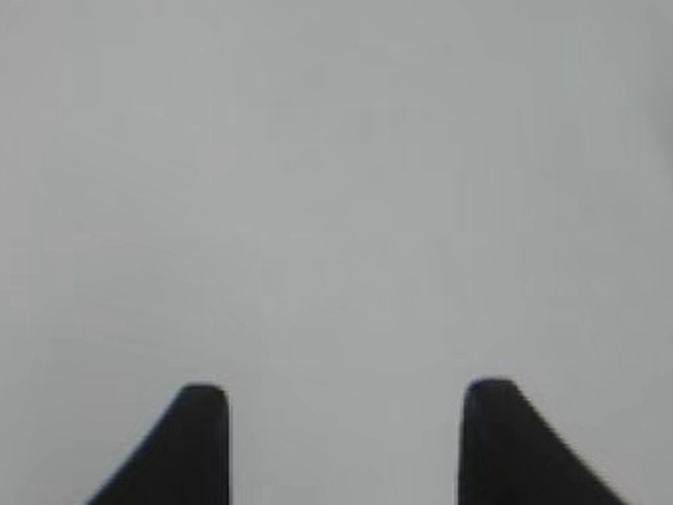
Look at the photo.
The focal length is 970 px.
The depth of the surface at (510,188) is 426mm.
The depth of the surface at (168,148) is 428mm.
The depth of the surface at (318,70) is 473mm.
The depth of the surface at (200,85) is 459mm.
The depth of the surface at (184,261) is 385mm.
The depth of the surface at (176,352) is 356mm.
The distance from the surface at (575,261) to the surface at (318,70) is 160mm.
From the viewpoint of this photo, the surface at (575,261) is 400mm away.
